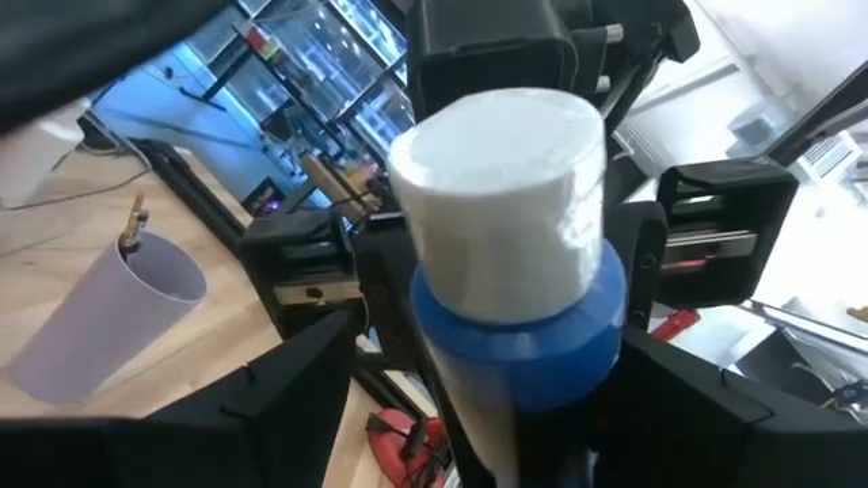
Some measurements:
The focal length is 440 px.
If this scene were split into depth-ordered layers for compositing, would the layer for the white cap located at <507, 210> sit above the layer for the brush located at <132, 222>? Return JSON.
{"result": "yes"}
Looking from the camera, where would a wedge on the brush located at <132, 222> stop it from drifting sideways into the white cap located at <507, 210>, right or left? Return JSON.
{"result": "right"}
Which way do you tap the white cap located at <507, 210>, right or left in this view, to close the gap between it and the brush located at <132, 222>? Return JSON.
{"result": "left"}
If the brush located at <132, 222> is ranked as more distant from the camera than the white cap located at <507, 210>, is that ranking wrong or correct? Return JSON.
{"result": "correct"}
